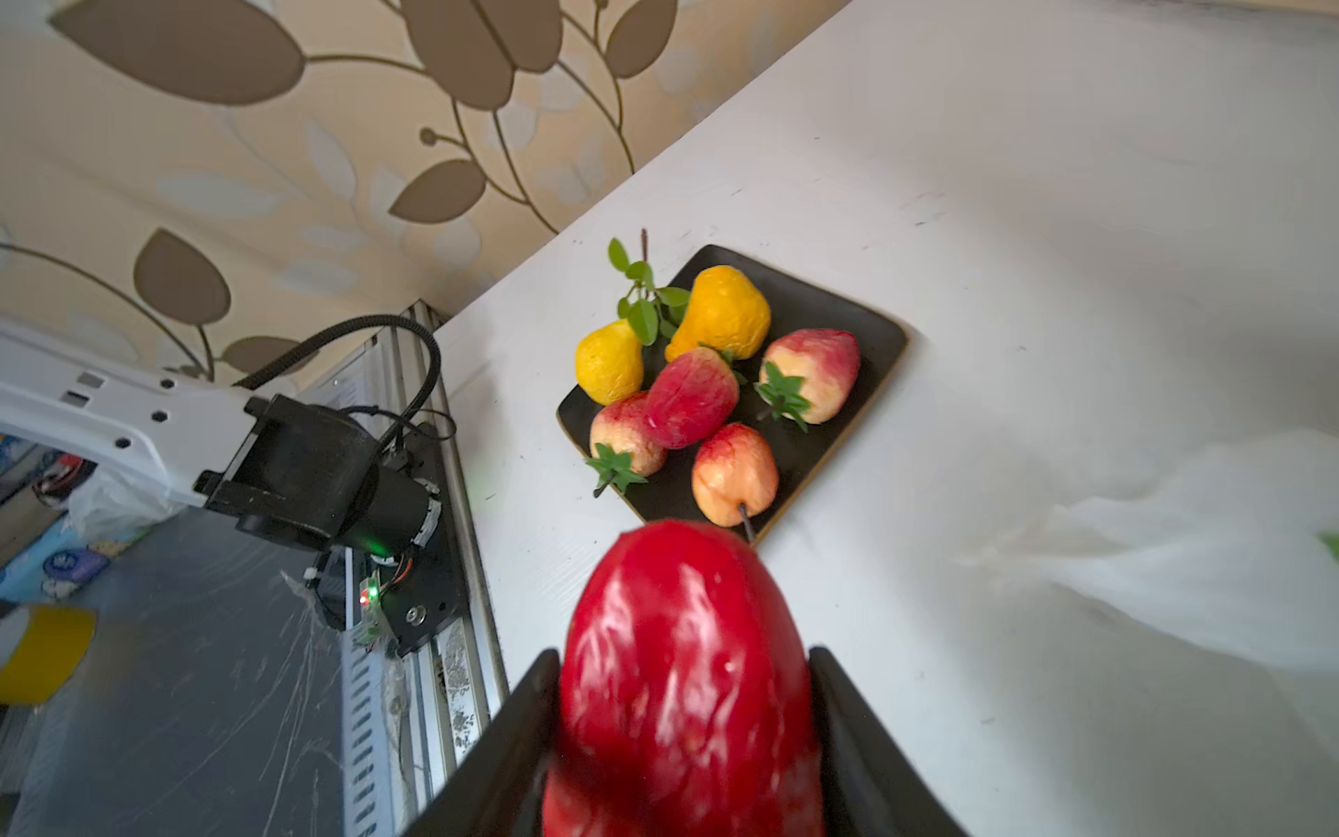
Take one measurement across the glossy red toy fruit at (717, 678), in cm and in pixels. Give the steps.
Actual size ≈ 4.2 cm
Edge pixels: (560, 678), (810, 678)
Size in the image = 810 - 560 = 250 px
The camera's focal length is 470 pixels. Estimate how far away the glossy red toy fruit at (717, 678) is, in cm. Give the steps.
Distance = focal length · actual size / size in the image = 470 · 4.2 / 250 = 7.9 cm
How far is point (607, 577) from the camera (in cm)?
8.5
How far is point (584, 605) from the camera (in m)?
0.086
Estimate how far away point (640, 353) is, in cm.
37.3
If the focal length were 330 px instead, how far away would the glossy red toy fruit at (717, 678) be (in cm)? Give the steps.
Distance = focal length · actual size / size in the image = 330 · 4.2 / 250 = 5.5 cm
